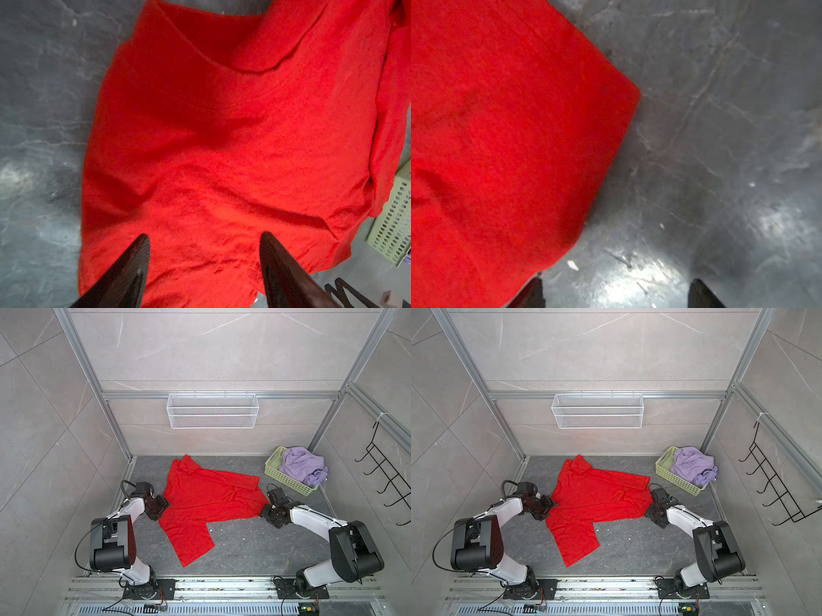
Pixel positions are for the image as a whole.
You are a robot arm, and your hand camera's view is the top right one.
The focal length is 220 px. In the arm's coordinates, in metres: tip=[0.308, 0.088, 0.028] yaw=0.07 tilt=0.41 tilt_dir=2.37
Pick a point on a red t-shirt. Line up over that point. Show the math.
Red t-shirt: at (452, 136)
Going straight down, the gripper lands at: (626, 260)
Gap right in the picture: about -0.091 m
Gap up in the picture: about 0.059 m
Picture right, in the arm's axes = (cos(yaw), sin(yaw)) = (cos(0.07), sin(0.07)) = (0.998, 0.070)
Picture up, in the arm's axes = (-sin(yaw), cos(yaw)) = (-0.070, 0.998)
Move = gap right * picture right + gap up * picture up = -0.091 * (0.998, 0.070) + 0.059 * (-0.070, 0.998) = (-0.095, 0.053) m
Target = tip + move = (0.308, 0.088) + (-0.095, 0.053) = (0.213, 0.141) m
Distance to move = sqrt((-0.095)^2 + 0.053^2) = 0.109 m
Already lined up (within 0.02 m)? 0.109 >= 0.02, so no
